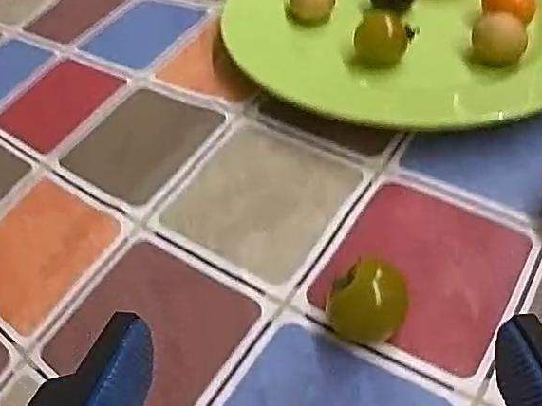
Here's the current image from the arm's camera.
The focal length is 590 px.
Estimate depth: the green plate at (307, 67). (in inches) Maybe 11.3 in.
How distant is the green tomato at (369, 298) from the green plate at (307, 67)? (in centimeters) It's about 14.1 cm.
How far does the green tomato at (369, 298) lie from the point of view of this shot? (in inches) Its depth is about 7.2 in.
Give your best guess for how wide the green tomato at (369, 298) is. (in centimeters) I'd say 2.6 cm.
